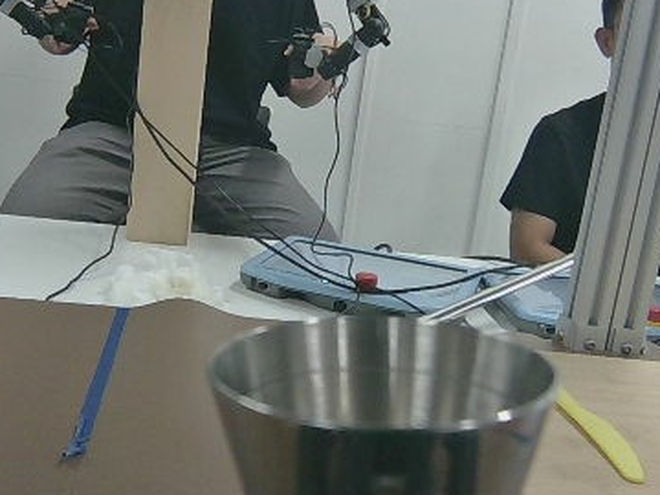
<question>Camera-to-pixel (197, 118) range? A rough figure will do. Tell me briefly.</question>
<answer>Pixel (197, 118) lies at roughly 126 centimeters from the camera.</answer>
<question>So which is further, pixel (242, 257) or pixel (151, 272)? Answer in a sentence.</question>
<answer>Of pixel (242, 257) and pixel (151, 272), the one farther from the camera is pixel (242, 257).</answer>
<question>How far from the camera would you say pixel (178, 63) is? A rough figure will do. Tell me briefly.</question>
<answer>Judging by eye, pixel (178, 63) is 123 centimeters from the camera.</answer>
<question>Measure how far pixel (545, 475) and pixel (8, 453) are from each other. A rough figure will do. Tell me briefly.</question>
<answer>Pixel (545, 475) and pixel (8, 453) sit about 29 centimeters from each other.</answer>
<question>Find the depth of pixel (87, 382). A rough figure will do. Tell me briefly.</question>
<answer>Pixel (87, 382) lies at roughly 54 centimeters from the camera.</answer>
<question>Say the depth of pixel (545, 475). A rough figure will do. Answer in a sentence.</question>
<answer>In this image, the depth of pixel (545, 475) is roughly 47 centimeters.</answer>
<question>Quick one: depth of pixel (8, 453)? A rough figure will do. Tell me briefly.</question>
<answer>From the lens, pixel (8, 453) is about 45 centimeters away.</answer>
